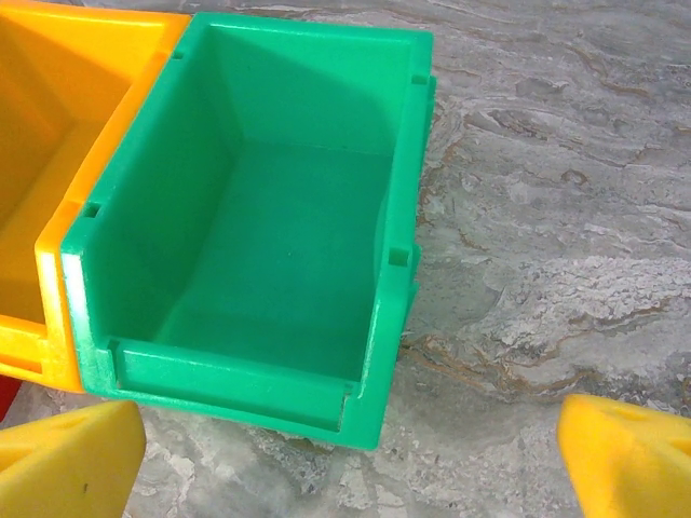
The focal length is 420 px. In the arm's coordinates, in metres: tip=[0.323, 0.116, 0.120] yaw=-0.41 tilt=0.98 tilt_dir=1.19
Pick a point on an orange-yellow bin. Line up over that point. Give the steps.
Orange-yellow bin: at (80, 67)
Going straight down, the gripper lands at: (363, 464)
Offset right in the picture: about -0.157 m
Offset up in the picture: about 0.205 m
Picture right, in the arm's axes = (cos(yaw), sin(yaw)) = (cos(-0.41), sin(-0.41)) = (0.917, -0.399)
Picture up, in the arm's axes = (-sin(yaw), cos(yaw)) = (0.399, 0.917)
Move = offset right * picture right + offset up * picture up = -0.157 * (0.917, -0.399) + 0.205 * (0.399, 0.917) = (-0.062, 0.251) m
Target = tip + move = (0.323, 0.116) + (-0.062, 0.251) = (0.261, 0.367) m
Length of the move = sqrt((-0.062)^2 + 0.251^2) = 0.259 m
Lined up to begin with (within 0.02 m)? 0.259 >= 0.02, so no
